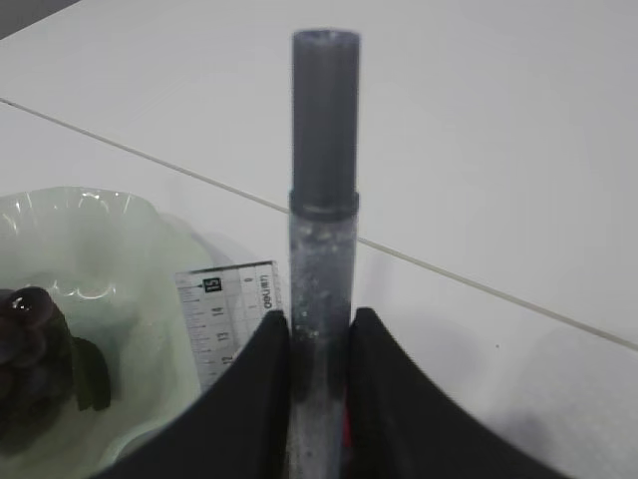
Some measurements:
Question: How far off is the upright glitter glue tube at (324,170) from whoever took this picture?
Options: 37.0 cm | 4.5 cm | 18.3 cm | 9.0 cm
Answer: 9.0 cm

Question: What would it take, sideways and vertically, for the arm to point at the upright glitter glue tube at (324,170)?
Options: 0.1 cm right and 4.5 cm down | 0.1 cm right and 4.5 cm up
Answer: 0.1 cm right and 4.5 cm up

